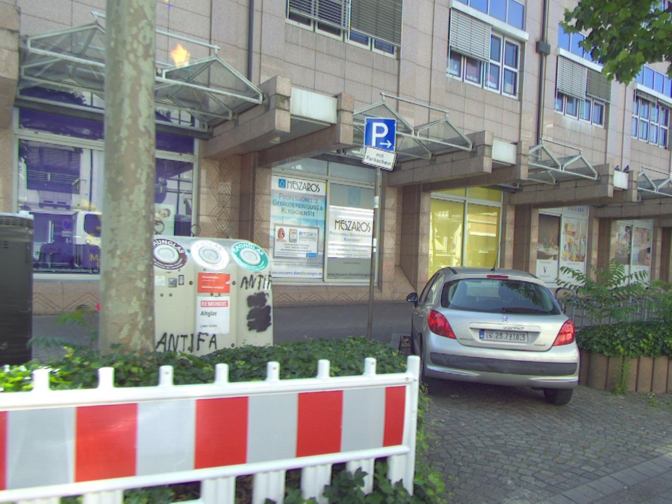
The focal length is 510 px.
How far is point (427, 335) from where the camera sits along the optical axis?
5791 mm

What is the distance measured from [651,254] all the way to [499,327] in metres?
22.3

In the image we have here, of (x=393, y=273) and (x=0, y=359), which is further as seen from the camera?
(x=393, y=273)

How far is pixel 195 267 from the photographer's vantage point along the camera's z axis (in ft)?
18.0

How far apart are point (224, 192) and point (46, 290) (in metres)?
4.57

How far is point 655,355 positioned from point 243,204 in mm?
8804

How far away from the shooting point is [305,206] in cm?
1321

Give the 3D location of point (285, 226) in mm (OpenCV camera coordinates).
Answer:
(-1289, -609, 12870)

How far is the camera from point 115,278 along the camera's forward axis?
260 cm

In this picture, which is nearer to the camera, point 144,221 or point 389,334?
point 144,221

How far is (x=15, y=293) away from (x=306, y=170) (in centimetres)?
923

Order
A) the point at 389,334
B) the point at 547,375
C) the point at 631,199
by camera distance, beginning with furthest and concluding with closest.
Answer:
the point at 631,199 > the point at 389,334 > the point at 547,375

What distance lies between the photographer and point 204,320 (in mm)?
5497

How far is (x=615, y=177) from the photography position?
15.7 m

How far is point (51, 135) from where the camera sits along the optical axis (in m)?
9.71

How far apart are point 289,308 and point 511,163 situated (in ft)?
20.8

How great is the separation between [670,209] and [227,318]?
1879 centimetres

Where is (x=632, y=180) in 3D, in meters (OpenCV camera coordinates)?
(8.91, -2.05, 15.94)

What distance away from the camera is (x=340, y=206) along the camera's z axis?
1379cm

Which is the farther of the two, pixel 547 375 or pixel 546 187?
pixel 546 187

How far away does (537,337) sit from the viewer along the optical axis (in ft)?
18.1

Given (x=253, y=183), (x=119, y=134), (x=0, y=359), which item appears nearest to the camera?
(x=119, y=134)

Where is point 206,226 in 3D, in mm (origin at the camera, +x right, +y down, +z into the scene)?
(-2912, -535, 11328)
